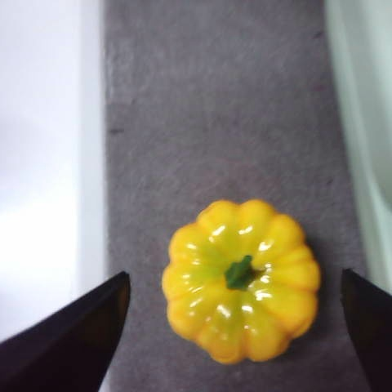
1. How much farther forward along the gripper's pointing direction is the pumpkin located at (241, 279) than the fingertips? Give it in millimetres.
about 36 millimetres
